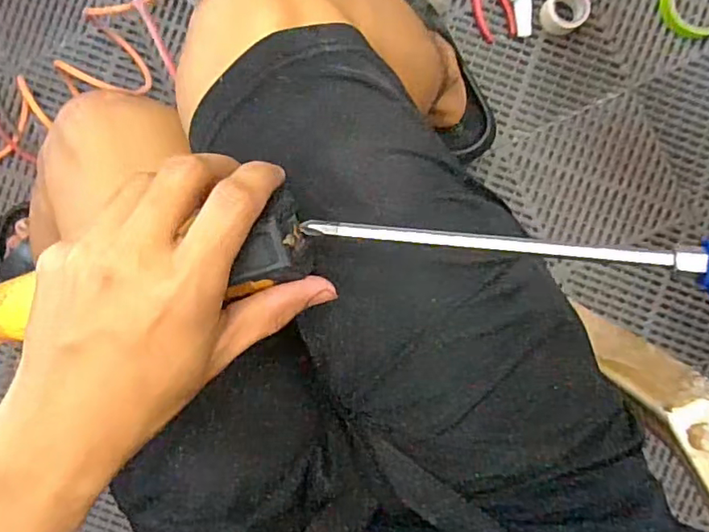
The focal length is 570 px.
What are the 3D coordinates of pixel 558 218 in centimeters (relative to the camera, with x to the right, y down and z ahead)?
(28.5, -7.0, 81.9)

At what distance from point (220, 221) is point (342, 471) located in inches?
8.02

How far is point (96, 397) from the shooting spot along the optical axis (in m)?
0.22

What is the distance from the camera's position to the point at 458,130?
0.72 m

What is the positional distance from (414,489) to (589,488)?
4.10 inches

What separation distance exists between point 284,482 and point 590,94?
27.33 inches

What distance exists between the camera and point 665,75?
2.648 ft

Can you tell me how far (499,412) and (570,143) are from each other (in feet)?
1.86

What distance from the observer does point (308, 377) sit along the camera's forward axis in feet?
1.20

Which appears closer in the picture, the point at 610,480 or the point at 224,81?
the point at 224,81

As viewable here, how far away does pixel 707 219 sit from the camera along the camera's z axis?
816 mm

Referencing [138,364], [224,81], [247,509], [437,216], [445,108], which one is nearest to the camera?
[138,364]

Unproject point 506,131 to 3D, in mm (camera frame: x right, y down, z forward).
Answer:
(212, -191, 804)

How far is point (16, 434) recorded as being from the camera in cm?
22.2

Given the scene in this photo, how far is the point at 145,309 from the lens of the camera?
212 mm

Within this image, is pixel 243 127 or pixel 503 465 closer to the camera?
pixel 243 127

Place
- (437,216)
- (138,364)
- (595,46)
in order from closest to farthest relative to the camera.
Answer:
1. (138,364)
2. (437,216)
3. (595,46)

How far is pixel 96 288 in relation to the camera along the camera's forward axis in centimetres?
21.1

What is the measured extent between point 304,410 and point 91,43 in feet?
2.19

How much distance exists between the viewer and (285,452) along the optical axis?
0.36 meters

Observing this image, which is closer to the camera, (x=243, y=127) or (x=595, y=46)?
(x=243, y=127)

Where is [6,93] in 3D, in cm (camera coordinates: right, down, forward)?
(-49.8, -24.6, 76.4)

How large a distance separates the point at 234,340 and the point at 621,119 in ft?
2.45
